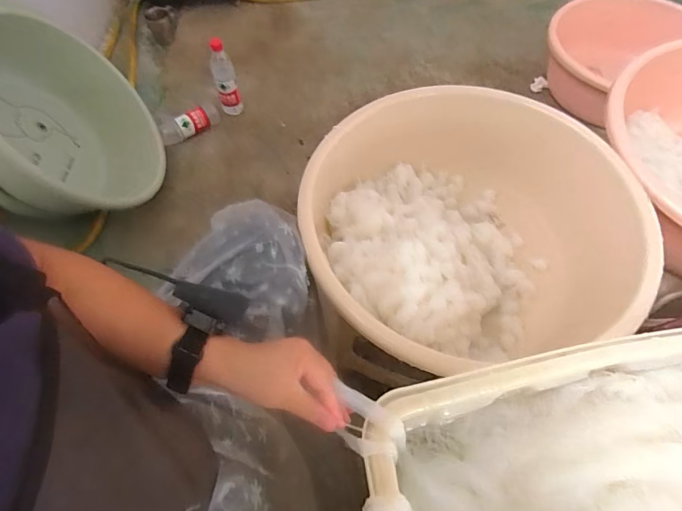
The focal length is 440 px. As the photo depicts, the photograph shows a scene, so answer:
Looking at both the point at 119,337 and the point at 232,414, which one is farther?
the point at 232,414

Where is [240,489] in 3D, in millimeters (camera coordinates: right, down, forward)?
(-98, 227, 420)

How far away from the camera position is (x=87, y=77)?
103.8 centimetres

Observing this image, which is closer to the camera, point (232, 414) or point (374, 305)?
point (232, 414)

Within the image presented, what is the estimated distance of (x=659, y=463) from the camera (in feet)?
1.502

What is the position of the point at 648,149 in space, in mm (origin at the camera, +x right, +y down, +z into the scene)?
(524, -180, 763)

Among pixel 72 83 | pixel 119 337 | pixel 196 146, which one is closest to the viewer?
pixel 119 337

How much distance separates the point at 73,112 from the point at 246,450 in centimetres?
99.2

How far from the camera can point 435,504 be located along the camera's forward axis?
0.471 meters

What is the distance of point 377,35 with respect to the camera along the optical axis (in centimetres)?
151.4

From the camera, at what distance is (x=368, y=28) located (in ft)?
4.938

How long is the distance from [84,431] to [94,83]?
1.062 metres

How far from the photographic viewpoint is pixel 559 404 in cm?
49.9

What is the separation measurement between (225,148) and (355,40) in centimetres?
65.7

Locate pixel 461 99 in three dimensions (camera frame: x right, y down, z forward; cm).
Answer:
(18.7, -24.4, 68.7)

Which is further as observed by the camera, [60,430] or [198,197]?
[198,197]

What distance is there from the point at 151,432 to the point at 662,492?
1.624 feet

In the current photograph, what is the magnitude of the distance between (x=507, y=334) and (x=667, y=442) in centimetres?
23.2

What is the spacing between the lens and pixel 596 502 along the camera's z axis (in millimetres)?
459

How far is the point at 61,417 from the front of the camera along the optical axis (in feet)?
0.785

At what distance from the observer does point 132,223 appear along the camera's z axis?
107.9 centimetres

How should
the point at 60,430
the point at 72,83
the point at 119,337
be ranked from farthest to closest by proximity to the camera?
the point at 72,83
the point at 119,337
the point at 60,430

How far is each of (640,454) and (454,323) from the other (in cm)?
22.4
